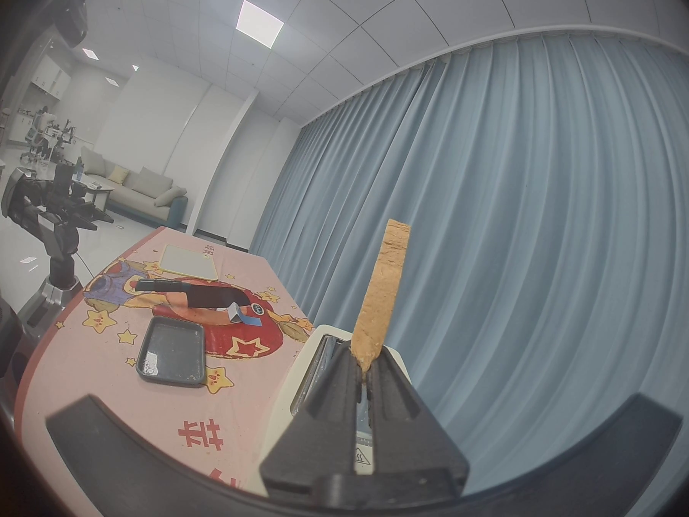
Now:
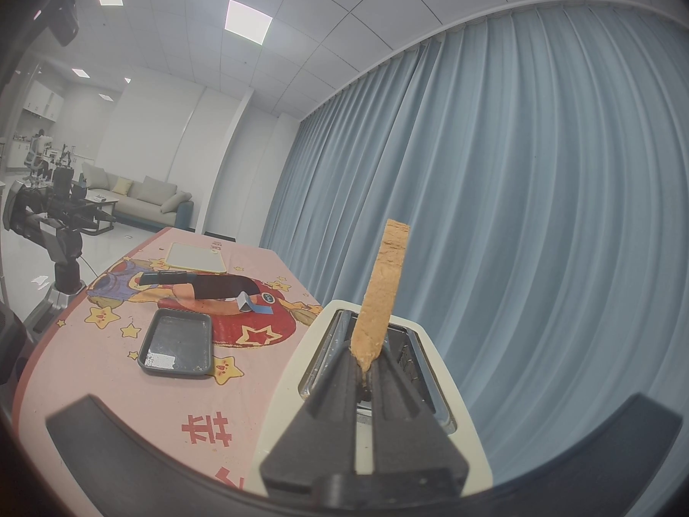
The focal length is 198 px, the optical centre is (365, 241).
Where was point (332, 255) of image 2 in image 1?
[322, 265]
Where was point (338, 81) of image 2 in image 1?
[342, 92]
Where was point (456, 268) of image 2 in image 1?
[441, 289]
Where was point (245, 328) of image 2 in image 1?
[235, 339]
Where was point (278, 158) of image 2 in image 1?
[276, 162]
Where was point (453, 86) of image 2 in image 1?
[453, 110]
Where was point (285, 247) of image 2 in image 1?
[276, 252]
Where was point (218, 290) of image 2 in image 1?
[210, 300]
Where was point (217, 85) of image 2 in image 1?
[223, 83]
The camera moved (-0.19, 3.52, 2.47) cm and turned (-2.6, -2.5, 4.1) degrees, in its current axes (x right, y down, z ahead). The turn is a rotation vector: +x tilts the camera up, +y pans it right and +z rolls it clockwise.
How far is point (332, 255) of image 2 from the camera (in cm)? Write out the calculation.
In image 1: (322, 265)
Lens distortion: small
Corrected for the turn = (322, 265) rotated by (2.6, 2.5, -4.1) degrees = (333, 258)
Shift in y = 258 - 255 = 3 px, too small to triangulate
Depth ≈ 149.9 cm
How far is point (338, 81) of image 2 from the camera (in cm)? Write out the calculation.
In image 1: (342, 92)
Lens distortion: too large to triangulate
Depth ≈ 224.0 cm
